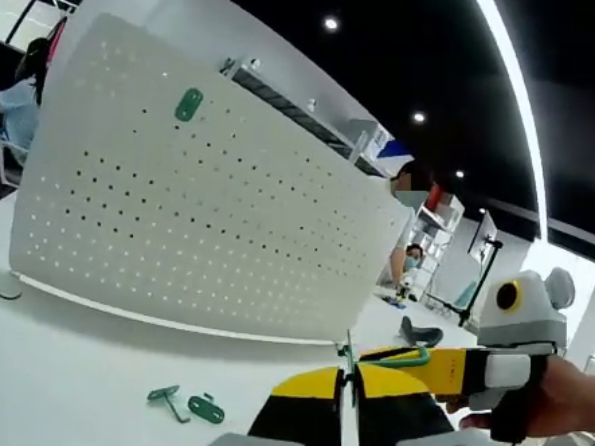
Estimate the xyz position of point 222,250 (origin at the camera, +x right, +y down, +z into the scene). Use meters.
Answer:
(-0.116, 0.041, 0.423)

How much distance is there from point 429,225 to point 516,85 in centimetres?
344.5

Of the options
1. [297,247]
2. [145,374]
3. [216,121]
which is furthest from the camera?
[297,247]

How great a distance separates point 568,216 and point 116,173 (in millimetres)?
5507

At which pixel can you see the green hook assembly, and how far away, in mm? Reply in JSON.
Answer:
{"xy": [422, 358], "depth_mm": 123}

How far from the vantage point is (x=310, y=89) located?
3027 mm

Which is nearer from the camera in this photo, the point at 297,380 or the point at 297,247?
the point at 297,380

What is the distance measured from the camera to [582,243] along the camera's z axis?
10.919ft

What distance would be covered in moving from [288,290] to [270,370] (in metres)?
0.150

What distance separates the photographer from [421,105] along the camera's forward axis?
3.256 metres

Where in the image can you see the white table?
[55,375]

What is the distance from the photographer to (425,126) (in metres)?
3.686

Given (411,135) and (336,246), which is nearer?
(336,246)

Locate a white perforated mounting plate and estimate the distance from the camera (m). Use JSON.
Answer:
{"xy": [204, 214], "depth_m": 0.392}

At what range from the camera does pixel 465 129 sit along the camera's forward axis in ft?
10.453

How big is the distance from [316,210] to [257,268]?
141 mm

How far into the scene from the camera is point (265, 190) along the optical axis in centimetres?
43.0

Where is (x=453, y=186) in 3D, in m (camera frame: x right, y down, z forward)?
(2.961, -0.741, 4.837)

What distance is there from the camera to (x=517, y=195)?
151.90 inches

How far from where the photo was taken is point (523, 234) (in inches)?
178.16
